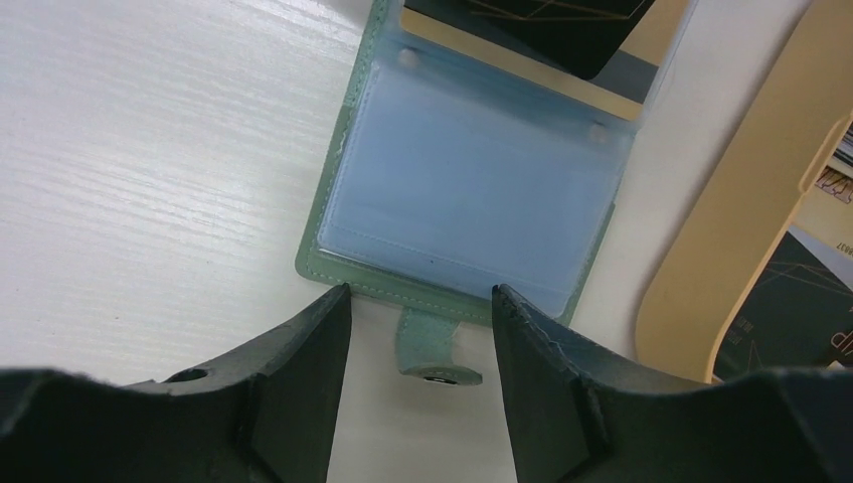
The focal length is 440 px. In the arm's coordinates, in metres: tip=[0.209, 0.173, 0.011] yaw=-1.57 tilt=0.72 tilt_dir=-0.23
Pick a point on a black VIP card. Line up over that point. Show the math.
Black VIP card: at (569, 32)
Spot straight below the gripper: (417, 288)
Offset right in the picture ≈ 0.035 m
Offset up in the picture ≈ 0.077 m
Picture right, in the arm's axes = (cos(yaw), sin(yaw)) = (cos(-1.57), sin(-1.57)) = (0.001, -1.000)
Picture up, in the arm's axes = (-sin(yaw), cos(yaw)) = (1.000, 0.001)
Move = offset right · picture right + offset up · picture up = 0.035 · (0.001, -1.000) + 0.077 · (1.000, 0.001) = (0.077, -0.035) m
New position = tip + move = (0.209, 0.173) + (0.077, -0.035) = (0.286, 0.138) m
Length of the move = √(0.077² + (-0.035)²) = 0.085 m
Lined up before the move (within 0.02 m)? 0.085 ≥ 0.02, so no
